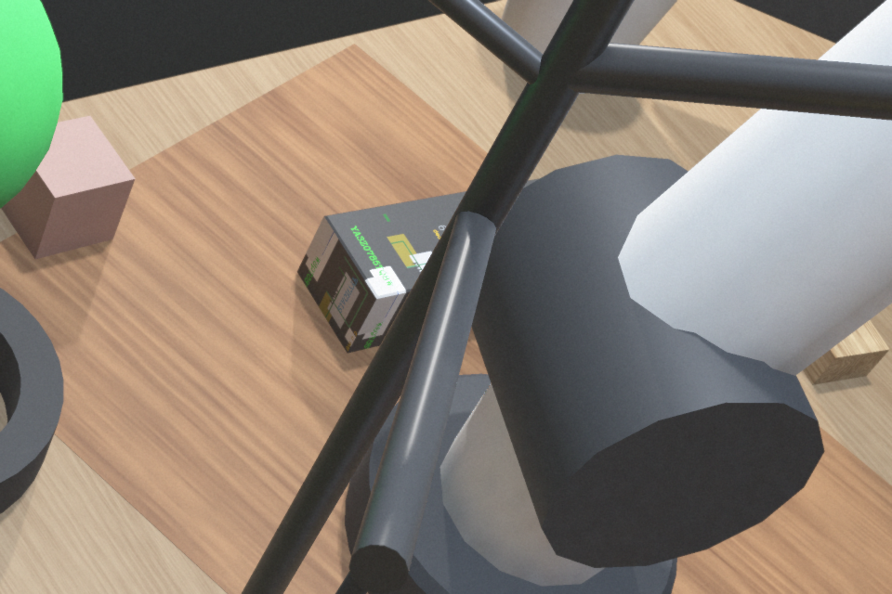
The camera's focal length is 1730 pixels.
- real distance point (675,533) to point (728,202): 122 millimetres
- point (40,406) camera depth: 606 millimetres
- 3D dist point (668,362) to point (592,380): 24 millimetres
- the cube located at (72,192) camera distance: 662 millimetres
